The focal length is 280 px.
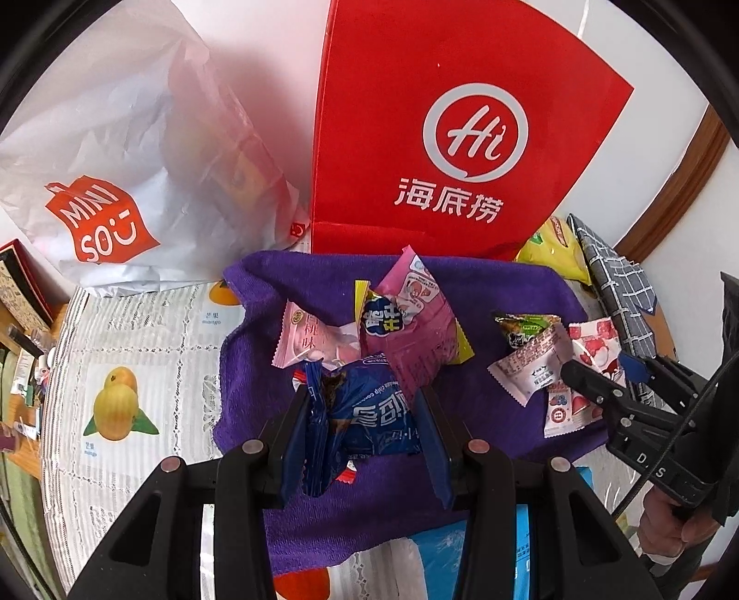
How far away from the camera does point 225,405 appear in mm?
156

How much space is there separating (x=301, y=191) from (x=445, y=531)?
13.26 inches

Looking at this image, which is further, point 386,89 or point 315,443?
point 386,89

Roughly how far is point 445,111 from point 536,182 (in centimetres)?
10.6

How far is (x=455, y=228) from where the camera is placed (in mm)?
240

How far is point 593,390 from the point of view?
13.0 centimetres

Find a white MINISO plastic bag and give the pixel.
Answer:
(116, 162)

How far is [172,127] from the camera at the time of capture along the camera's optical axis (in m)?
0.10

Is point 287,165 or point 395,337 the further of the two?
point 287,165

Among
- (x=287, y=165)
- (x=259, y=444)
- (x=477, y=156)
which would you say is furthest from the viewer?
(x=287, y=165)

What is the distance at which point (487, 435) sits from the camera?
8.07 inches

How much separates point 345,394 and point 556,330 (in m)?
0.19

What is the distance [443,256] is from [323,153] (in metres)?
0.14

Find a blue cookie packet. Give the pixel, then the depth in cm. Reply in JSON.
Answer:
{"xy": [370, 416], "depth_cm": 10.3}

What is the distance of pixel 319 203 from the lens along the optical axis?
0.693 ft

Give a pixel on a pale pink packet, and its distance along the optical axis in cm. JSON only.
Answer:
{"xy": [310, 342], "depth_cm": 19.4}

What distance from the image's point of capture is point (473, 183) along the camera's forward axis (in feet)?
0.65

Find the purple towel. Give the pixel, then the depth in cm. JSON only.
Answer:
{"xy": [485, 406], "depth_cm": 21.8}

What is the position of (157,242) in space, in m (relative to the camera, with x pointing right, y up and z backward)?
(-0.147, 0.056, -0.156)

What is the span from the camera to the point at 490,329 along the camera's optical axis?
0.26m

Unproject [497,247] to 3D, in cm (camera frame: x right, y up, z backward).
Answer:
(13.6, 7.5, -26.0)

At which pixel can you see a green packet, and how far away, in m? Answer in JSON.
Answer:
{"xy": [527, 328], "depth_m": 0.216}

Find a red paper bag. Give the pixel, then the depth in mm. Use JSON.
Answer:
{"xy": [462, 139], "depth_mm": 164}
